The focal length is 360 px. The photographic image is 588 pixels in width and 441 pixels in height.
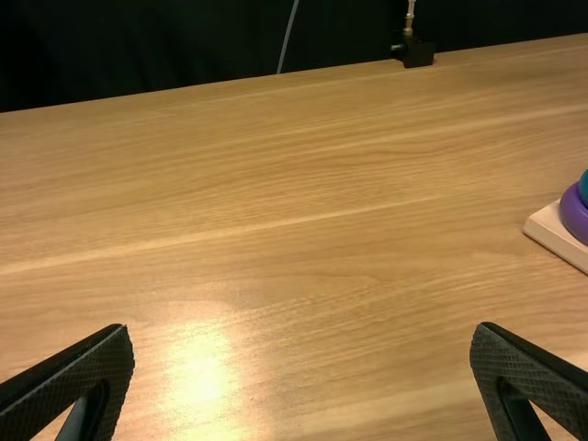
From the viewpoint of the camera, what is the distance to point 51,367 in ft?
0.21

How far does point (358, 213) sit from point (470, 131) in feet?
0.63

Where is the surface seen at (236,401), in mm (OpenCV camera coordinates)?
(-35, 105, 204)

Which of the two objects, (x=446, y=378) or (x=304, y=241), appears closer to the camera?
(x=446, y=378)

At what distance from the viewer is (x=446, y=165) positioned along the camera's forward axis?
14.13 inches

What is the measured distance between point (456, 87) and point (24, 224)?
537 millimetres

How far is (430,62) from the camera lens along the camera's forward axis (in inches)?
21.88

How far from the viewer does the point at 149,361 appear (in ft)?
0.74

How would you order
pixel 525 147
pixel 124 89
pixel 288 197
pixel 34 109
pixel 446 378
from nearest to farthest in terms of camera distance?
1. pixel 446 378
2. pixel 288 197
3. pixel 525 147
4. pixel 34 109
5. pixel 124 89

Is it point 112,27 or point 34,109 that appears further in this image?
point 112,27

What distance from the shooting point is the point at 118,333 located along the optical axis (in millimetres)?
76

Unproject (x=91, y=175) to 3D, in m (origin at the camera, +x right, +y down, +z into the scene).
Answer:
(-0.228, -0.049, 0.396)

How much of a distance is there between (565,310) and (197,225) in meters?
0.28

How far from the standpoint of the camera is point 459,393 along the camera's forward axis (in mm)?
198

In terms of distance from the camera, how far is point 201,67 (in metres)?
0.69

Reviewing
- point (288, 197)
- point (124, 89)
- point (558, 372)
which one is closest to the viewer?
point (558, 372)

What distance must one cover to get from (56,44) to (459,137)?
680 millimetres

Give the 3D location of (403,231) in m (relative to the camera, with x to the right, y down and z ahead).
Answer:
(0.088, 0.010, 0.296)

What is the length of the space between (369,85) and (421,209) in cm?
27.2

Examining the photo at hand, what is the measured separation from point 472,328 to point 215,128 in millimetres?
363

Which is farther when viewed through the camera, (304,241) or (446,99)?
(446,99)

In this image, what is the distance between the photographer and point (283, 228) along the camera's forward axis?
31.0 cm

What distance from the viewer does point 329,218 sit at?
31.5 centimetres
